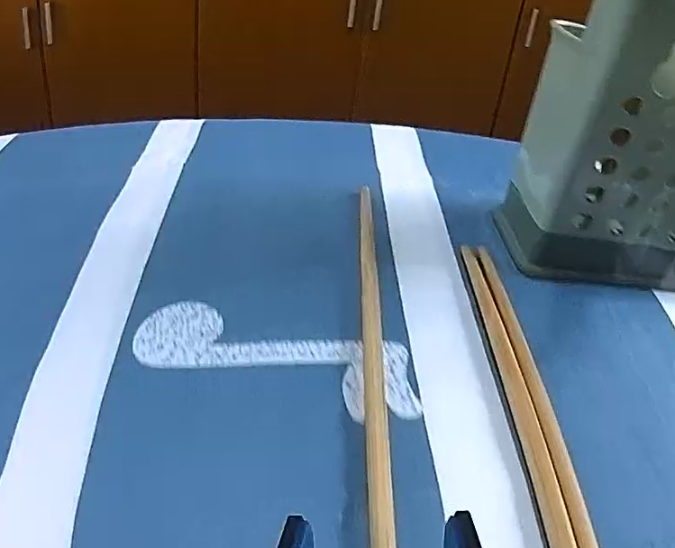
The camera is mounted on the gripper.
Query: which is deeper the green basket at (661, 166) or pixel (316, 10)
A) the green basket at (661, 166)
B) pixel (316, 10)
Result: B
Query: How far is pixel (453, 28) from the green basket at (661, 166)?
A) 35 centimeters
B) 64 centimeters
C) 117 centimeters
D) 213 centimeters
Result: C
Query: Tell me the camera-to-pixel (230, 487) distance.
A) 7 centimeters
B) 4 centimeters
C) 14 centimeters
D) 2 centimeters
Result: C
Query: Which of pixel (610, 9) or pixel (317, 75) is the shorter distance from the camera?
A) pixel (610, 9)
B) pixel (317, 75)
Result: A
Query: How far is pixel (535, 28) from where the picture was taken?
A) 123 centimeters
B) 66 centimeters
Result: A
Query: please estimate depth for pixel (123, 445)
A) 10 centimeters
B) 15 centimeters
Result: B
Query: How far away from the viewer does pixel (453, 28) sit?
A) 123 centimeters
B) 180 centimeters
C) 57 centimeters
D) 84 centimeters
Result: A
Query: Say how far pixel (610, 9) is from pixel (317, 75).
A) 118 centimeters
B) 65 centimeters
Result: A
